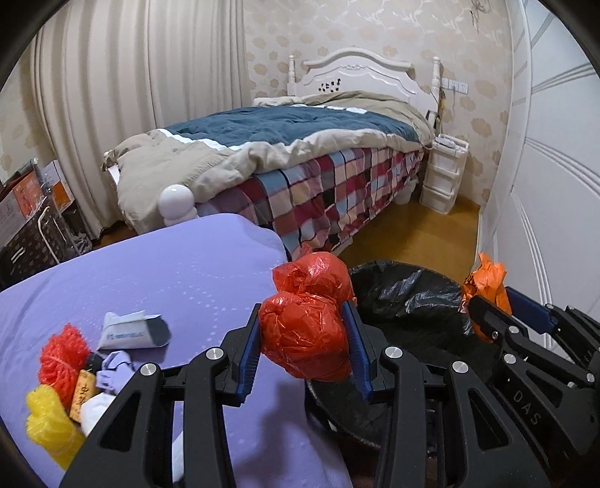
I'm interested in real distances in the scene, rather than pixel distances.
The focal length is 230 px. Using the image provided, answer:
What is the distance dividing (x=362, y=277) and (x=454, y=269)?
1.104 meters

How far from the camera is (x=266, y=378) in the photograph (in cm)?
14.1

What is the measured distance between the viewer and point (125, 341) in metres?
0.136

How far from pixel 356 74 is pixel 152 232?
219.5 centimetres

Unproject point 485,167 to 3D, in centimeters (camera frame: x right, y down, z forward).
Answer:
(152.6, -70.5, 138.0)

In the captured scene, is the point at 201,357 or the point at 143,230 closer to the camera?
the point at 201,357

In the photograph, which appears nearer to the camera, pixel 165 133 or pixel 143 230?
pixel 143 230

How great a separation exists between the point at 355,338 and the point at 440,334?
0.948 feet

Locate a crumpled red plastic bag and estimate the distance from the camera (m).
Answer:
(306,322), 0.095 m

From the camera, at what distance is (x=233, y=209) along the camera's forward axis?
1.432 ft

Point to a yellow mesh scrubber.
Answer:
(47, 420)

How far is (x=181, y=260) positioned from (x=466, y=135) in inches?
82.53

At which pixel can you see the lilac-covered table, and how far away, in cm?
[168,277], 21.5 cm

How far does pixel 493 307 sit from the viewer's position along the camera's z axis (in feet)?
0.341

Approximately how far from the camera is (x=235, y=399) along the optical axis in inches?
2.38

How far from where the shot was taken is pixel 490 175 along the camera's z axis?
4.510 feet

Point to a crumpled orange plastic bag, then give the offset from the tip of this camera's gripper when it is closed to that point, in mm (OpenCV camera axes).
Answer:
(487, 282), offset (130, -14, -9)

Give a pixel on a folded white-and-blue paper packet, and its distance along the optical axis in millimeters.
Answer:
[127, 330], 137 millimeters

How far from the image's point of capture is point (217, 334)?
0.547ft

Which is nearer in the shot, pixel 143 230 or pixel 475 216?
pixel 143 230

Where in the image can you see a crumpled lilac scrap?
[116, 369]

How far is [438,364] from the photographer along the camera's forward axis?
0.273 meters

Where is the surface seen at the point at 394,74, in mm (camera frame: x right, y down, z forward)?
(779, -1514, 1410)
